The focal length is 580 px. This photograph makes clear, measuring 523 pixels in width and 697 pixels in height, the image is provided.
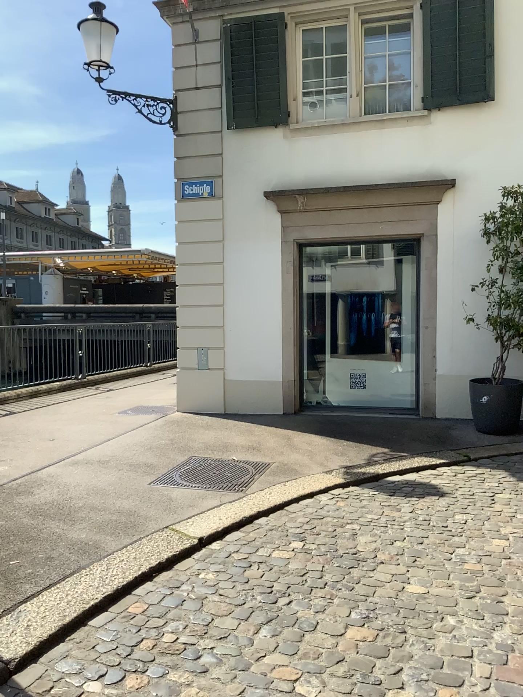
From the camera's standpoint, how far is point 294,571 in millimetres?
3197

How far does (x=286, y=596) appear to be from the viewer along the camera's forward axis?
2.93m

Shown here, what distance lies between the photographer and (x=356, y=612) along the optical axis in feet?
8.98

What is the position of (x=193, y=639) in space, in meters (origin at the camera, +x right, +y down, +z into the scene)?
(-0.31, 1.31, 2.59)

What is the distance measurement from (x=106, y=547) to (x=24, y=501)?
98cm

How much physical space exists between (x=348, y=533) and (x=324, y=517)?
0.34 meters

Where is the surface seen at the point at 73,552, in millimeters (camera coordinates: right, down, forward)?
(-1092, 1192, 3361)

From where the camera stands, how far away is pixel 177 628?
268cm

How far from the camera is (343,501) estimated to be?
4.31 m

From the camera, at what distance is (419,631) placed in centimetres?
255

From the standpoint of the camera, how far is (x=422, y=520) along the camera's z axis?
3832mm

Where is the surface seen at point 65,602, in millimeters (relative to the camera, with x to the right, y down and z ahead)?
(-987, 1278, 2912)

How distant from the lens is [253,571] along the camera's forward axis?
322cm

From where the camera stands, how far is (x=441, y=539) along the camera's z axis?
3.50m
